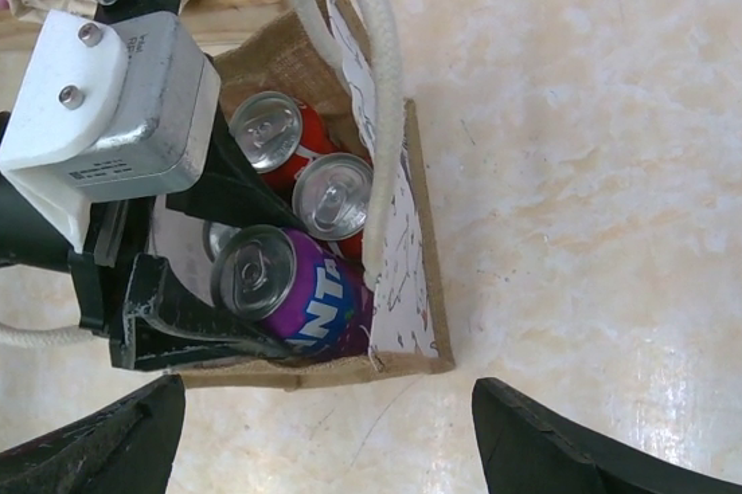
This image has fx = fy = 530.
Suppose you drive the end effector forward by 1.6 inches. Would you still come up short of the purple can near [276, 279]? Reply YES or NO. YES
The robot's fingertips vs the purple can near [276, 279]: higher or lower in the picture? The robot's fingertips are lower in the picture.
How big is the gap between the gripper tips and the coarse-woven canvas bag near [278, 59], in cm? It measures 24.7 centimeters.
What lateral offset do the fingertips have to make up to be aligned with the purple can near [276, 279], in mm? Close to 29 millimeters left.
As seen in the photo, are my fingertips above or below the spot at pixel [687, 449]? In the photo, the fingertips are above the spot at pixel [687, 449].
